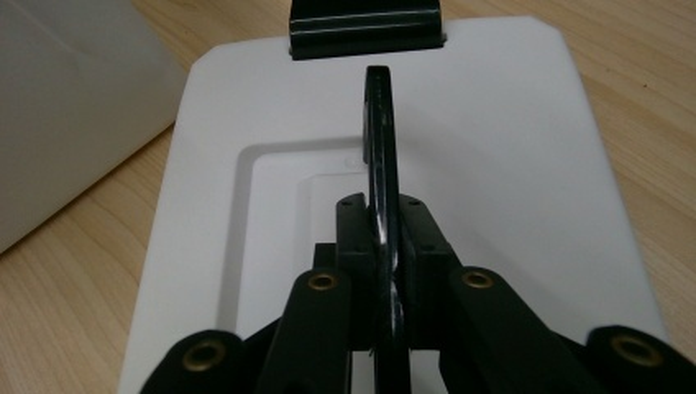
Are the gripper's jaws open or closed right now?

The jaws are closed around something thin.

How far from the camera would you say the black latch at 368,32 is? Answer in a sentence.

As far as I can tell, the black latch at 368,32 is 17.5 cm from the camera.

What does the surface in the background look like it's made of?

Light wood or wood-look material

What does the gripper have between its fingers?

A thin, glossy black piece

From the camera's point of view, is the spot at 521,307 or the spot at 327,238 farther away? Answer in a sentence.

Comparing the spot at 327,238 with the spot at 521,307, the object at greater depth is the spot at 327,238.

